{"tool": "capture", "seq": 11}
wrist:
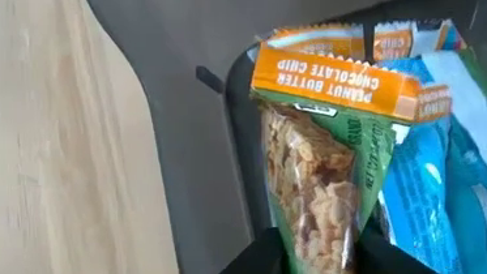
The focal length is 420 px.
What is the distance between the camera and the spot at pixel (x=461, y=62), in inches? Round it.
around 5 in

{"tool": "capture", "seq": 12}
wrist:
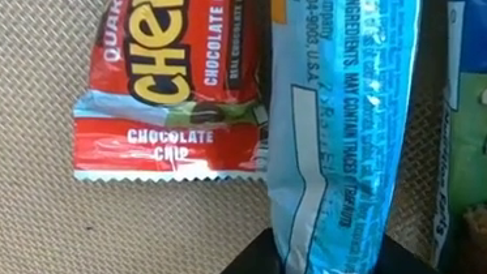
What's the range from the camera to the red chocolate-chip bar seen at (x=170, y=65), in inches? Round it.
around 3 in

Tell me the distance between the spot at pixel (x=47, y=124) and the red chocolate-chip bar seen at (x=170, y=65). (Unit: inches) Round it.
around 2 in

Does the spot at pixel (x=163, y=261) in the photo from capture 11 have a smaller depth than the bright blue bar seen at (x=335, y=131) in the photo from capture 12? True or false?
false

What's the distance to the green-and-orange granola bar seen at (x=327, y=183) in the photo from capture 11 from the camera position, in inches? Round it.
around 4 in

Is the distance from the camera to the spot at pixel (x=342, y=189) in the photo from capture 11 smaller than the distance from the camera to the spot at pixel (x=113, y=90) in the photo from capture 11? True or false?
true

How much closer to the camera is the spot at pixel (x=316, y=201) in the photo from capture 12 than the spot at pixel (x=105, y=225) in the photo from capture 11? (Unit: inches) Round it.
5 in

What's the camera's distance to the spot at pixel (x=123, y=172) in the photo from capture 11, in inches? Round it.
around 8 in

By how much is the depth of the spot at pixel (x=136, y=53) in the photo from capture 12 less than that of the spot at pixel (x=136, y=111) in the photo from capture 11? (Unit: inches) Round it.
5 in

